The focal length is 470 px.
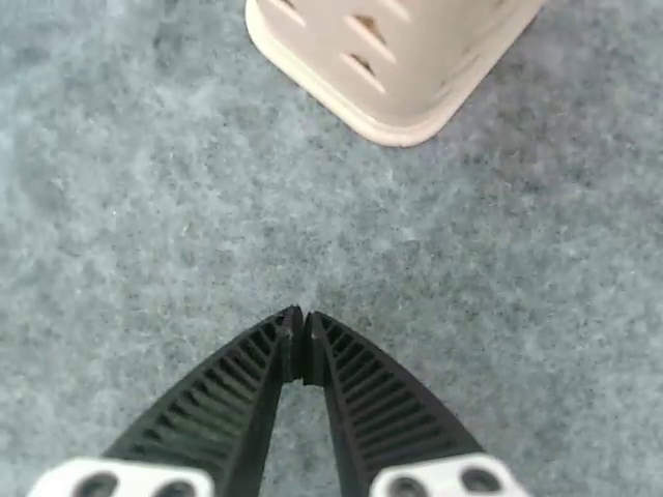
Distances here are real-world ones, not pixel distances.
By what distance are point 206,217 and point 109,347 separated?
0.055 metres

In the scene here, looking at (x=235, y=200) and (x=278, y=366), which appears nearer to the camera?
(x=278, y=366)

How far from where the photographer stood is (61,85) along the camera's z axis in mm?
168

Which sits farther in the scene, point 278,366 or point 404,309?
point 404,309

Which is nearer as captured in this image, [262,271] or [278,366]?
[278,366]

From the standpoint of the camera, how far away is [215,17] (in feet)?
0.564

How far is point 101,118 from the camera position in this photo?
168 mm

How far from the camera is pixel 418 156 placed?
6.57 inches

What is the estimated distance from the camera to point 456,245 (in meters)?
0.164

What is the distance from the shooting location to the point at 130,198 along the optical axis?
16.5 cm

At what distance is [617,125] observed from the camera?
6.61 inches

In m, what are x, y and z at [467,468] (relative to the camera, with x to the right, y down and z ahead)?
(0.023, 0.036, 0.076)

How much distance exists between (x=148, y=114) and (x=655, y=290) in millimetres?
187

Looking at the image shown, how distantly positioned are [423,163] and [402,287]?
0.147ft

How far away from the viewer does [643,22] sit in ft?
0.560

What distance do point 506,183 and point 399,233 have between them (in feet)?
0.137

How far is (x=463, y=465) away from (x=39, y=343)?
0.146 meters

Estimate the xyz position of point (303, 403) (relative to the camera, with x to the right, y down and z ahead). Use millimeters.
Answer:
(-8, 54, 162)

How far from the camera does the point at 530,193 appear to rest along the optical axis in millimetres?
166

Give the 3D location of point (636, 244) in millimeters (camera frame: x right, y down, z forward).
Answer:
(108, 0, 164)

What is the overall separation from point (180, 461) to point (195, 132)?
0.118 metres
